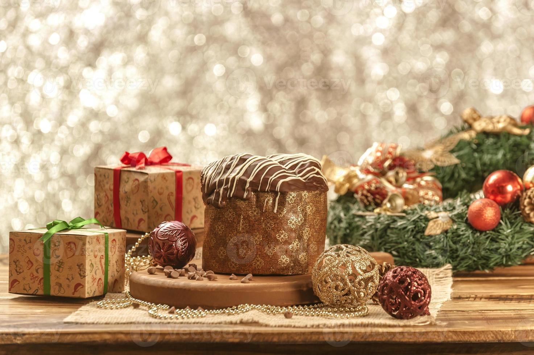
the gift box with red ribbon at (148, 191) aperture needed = 109 mm.
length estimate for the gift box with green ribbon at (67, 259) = 130 mm.
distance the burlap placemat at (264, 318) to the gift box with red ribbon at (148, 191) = 299 mm.
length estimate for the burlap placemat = 402 mm.
